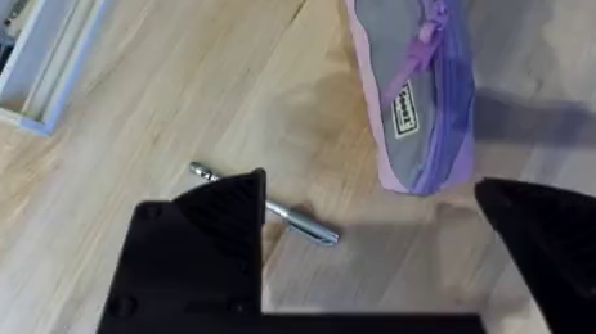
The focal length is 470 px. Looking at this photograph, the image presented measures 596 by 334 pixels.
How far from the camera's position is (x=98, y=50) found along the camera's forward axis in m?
0.454

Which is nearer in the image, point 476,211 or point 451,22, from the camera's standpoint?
point 451,22

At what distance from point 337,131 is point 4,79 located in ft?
1.015

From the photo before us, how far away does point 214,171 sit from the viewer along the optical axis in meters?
0.402

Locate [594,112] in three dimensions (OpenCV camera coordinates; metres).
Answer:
(0.225, -0.042, 0.372)

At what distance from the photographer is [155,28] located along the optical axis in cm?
44.9

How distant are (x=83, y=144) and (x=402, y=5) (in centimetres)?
31.1

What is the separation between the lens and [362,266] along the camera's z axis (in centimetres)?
37.3

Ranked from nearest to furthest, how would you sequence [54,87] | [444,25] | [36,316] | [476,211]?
[444,25] < [476,211] < [36,316] < [54,87]

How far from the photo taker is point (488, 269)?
36.0cm

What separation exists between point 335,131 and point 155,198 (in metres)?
0.170

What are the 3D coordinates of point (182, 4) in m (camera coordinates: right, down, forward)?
(-0.114, -0.160, 0.450)

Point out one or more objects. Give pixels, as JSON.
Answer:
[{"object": "silver pen", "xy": [273, 211]}]

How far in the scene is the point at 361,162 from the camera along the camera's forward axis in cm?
39.1

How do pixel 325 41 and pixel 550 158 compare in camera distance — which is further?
pixel 325 41

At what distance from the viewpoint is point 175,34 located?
1.457 feet

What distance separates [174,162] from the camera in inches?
16.37

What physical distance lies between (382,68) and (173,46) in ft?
0.697
